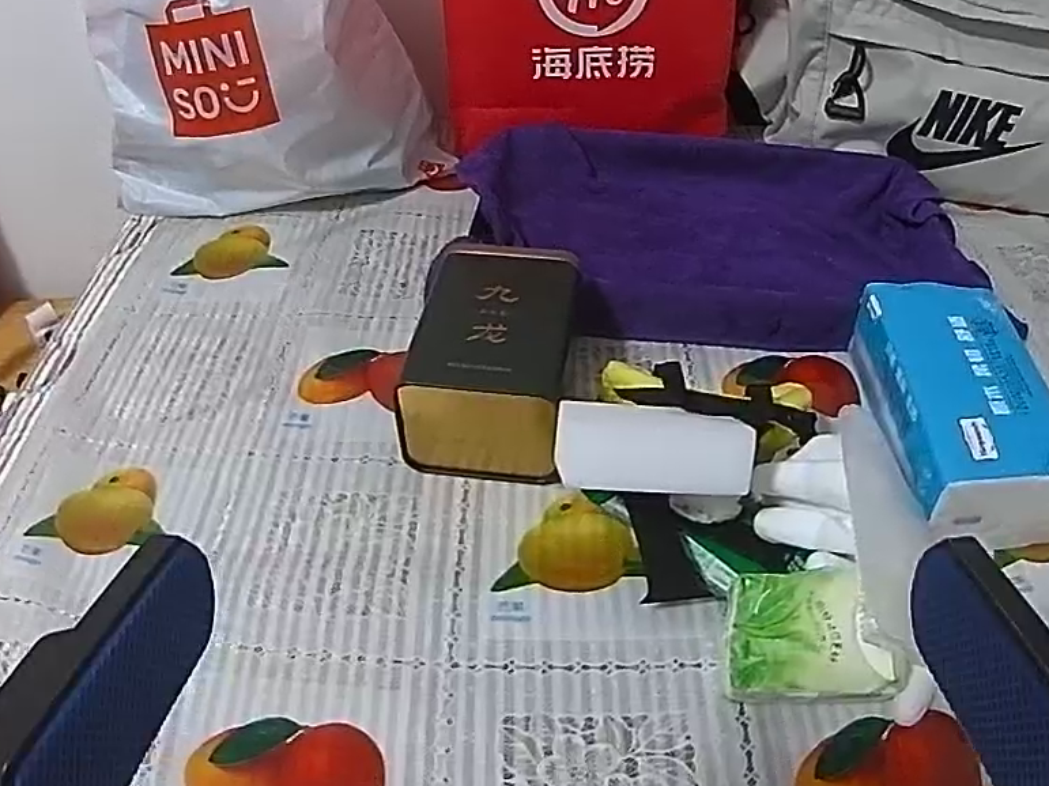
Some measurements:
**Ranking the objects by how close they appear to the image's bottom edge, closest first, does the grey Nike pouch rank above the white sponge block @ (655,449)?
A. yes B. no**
B

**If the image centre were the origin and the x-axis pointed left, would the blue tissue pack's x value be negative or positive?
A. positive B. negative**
B

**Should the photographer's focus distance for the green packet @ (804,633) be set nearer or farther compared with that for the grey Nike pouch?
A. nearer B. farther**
A

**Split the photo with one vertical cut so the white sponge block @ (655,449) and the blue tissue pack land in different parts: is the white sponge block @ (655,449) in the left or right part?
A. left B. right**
A

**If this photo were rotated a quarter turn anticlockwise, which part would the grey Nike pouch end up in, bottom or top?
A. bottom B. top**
B

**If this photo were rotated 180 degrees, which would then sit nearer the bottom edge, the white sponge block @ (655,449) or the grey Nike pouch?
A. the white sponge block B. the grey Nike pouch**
B

